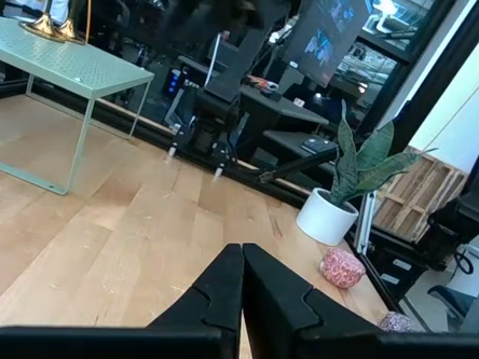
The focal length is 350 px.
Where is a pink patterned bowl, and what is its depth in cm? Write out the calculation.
Location: (341, 268)
Opposite edges: (326, 255), (356, 281)
Size in the image = √((356 - 326)² + (281 - 255)²) = 40 px
True size ≈ 5.7 cm
Distance = focal length · true size / size in the image = 350 · 5.7 / 40 = 49.9 cm
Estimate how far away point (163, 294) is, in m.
0.35
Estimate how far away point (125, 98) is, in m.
0.75
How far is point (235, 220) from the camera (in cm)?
57.5
